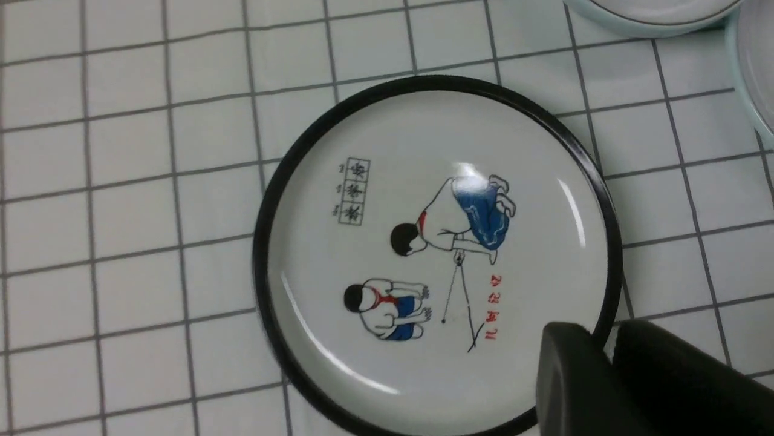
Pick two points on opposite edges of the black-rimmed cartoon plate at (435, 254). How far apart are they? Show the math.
Physical size ≈ 20.1 cm
Edge pixels: (252, 255), (621, 255)
Size in pixels = 621 - 252 = 369 px
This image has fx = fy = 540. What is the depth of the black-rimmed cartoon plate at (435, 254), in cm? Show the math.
Depth = focal length · physical size / size in pixels = 540 · 20.1 / 369 = 29.4 cm
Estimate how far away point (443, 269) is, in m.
0.307
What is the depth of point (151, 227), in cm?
31.4
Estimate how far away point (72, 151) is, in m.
0.322
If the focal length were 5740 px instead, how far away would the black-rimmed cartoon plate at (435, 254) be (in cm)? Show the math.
Depth = focal length · physical size / size in pixels = 5740 · 20.1 / 369 = 312.7 cm
